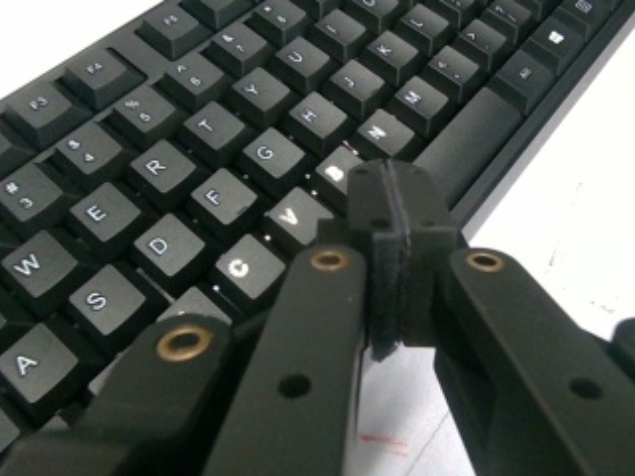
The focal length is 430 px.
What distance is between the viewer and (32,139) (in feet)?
0.418

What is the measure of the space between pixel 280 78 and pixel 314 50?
0.047ft

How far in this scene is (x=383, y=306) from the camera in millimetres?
88

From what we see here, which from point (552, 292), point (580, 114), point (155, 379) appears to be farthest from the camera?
point (580, 114)

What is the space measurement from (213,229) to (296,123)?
0.131 ft

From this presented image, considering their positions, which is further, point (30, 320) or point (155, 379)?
point (30, 320)

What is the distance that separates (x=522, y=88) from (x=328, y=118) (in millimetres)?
67

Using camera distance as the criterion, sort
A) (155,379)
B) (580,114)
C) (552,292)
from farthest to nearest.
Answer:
1. (580,114)
2. (552,292)
3. (155,379)

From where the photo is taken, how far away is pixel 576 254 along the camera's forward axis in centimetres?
13.3

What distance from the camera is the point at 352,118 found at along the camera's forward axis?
135 mm

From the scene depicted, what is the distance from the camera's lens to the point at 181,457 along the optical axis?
0.168 feet

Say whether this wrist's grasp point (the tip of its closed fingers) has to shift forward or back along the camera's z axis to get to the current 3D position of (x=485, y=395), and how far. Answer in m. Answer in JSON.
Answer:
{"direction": "back", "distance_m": 0.039}

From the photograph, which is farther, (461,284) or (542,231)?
(542,231)

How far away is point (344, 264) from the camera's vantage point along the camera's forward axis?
7.7 centimetres

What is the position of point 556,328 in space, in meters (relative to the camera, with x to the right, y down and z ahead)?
(0.035, 0.013, 0.059)

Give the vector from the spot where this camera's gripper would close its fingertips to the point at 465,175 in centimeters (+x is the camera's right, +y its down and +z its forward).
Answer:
(3.0, -1.4, 1.8)

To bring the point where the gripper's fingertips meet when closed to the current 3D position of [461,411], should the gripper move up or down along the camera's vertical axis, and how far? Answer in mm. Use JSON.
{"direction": "down", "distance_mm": 36}

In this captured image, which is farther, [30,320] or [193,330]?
[30,320]

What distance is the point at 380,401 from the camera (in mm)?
115

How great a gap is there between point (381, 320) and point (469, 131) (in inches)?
2.90

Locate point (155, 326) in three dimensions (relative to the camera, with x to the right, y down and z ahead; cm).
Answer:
(-2.4, 1.3, 6.7)

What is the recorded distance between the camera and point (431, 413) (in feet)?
0.373

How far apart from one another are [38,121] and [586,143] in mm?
179

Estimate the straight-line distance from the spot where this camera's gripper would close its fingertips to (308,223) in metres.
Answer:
0.018

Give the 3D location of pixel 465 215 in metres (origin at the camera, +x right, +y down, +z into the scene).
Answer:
(0.044, -0.007, 0.123)

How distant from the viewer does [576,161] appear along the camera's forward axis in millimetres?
148
